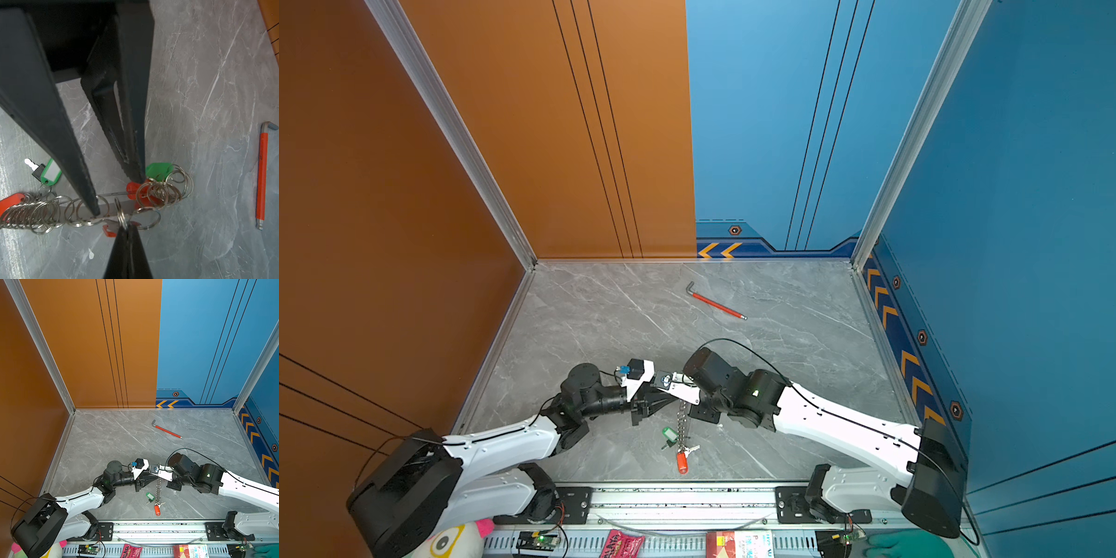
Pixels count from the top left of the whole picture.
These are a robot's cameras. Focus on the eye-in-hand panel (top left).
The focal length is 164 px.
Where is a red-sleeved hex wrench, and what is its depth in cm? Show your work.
Location: (261, 173)
Edge pixels: (255, 217), (270, 121)
Span in the image = √((270 - 255)² + (217 - 121)²) = 97 px
Actual span ≈ 21.2 cm
Distance = focal length × actual span / span in the image = 164 × 21.2 / 97 = 35.8 cm
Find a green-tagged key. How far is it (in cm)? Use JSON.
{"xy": [50, 172], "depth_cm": 22.1}
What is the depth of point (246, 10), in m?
0.443
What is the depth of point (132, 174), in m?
0.098
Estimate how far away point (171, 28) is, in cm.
34.4
